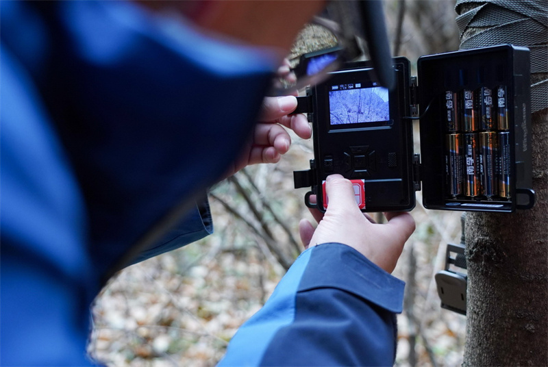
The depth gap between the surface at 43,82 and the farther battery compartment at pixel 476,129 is 24.7 centimetres.
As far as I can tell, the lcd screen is 62.0 centimetres from the camera.
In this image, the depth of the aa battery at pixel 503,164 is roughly 56.2 centimetres.
